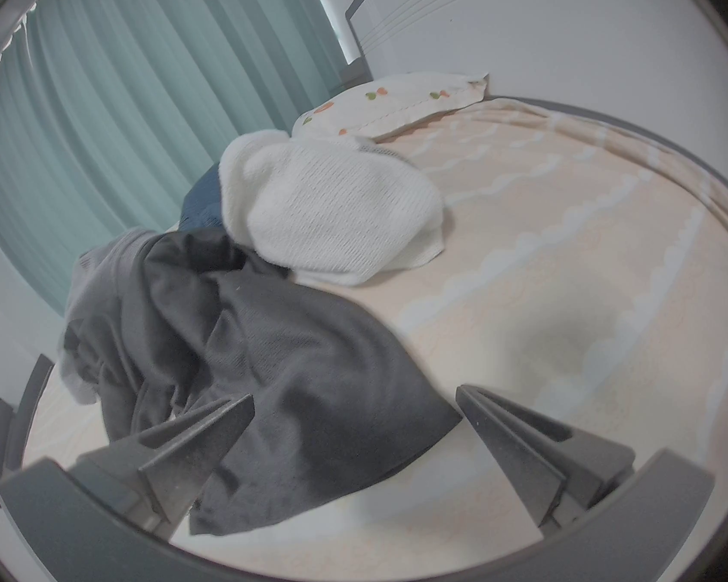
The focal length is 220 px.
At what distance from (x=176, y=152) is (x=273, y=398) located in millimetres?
1501

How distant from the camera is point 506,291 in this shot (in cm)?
11.2

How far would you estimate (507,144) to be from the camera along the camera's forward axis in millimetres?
226

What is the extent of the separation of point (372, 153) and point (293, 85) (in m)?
1.302

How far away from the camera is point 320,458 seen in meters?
0.078

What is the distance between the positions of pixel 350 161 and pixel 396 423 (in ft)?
0.461

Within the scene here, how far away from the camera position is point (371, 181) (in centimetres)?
12.3

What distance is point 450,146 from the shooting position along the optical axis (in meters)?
0.267

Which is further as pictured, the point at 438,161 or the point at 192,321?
the point at 438,161

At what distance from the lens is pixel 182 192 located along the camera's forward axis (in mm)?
1010

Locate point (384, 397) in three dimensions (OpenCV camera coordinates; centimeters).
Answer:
(0.9, 4.7, 9.3)

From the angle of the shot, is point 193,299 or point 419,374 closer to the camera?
point 419,374

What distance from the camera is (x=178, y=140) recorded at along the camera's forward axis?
2.687ft

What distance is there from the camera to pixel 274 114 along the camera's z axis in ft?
3.087

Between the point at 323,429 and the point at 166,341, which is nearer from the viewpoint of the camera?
the point at 323,429

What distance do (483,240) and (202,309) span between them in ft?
0.631

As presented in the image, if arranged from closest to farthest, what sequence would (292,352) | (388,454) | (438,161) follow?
1. (388,454)
2. (292,352)
3. (438,161)

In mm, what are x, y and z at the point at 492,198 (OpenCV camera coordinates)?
(110, -77, 166)

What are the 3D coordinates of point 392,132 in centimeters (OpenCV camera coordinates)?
(5.8, -29.7, 36.1)

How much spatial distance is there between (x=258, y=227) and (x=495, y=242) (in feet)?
0.516

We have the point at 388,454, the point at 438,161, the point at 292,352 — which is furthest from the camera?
the point at 438,161

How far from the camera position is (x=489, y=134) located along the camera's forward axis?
262 mm

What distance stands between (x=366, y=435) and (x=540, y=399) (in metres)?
0.075
